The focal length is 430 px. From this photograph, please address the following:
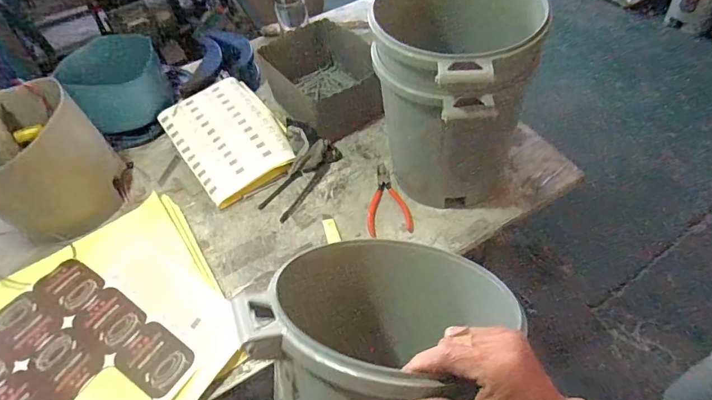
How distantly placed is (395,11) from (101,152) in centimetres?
58.9

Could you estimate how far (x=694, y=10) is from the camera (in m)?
1.842

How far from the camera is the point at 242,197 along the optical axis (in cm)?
83.1

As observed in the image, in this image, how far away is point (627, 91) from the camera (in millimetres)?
2207

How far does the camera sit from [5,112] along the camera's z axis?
84.9cm

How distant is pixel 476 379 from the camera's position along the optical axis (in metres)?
0.268

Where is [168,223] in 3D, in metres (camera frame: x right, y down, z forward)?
(-0.337, 0.044, 0.810)

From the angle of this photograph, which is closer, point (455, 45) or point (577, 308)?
point (455, 45)

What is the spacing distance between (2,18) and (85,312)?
70.62 inches

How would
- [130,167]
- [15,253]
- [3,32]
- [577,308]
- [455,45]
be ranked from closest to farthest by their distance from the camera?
[455,45] → [15,253] → [130,167] → [577,308] → [3,32]

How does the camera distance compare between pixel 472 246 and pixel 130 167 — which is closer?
pixel 472 246

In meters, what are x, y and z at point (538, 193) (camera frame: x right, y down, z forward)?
(0.326, -0.012, 0.743)

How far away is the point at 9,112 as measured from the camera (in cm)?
85.3

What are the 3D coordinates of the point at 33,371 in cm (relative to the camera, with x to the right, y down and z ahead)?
(-46.2, 24.8, 65.6)

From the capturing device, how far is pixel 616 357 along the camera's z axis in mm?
1143

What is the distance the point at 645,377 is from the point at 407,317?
98.1 cm

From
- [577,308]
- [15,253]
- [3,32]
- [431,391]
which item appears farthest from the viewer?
[3,32]

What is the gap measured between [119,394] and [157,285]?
167 mm

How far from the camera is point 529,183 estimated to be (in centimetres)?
76.3

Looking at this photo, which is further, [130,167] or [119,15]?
[119,15]

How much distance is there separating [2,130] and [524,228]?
1.330 m

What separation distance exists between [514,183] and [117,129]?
0.835 meters

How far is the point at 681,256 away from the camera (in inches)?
50.43
